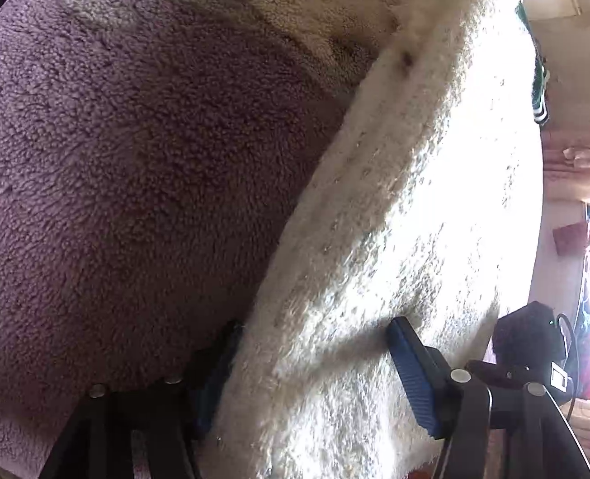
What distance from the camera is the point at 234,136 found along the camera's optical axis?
92mm

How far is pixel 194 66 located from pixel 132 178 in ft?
0.148

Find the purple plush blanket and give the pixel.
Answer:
(124,158)

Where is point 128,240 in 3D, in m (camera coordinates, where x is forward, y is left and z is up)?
(0.076, 0.053, 0.000)

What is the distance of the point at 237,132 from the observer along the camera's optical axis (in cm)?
9.3

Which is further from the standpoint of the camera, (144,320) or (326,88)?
(326,88)

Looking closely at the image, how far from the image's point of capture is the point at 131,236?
0.076 metres

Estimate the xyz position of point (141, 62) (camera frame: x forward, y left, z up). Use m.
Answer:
(0.068, 0.053, 0.060)

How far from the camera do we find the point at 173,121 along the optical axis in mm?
79

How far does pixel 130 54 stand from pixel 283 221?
0.087 m

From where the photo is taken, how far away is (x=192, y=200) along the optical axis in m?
0.087

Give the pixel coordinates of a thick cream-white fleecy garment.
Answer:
[404,222]

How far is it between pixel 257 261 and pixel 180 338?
4.1 cm

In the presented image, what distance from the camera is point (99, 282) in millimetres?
70

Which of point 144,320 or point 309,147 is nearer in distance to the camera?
point 144,320

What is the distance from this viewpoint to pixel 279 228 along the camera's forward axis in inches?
4.18

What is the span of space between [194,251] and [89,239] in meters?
0.037

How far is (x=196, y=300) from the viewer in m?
0.090
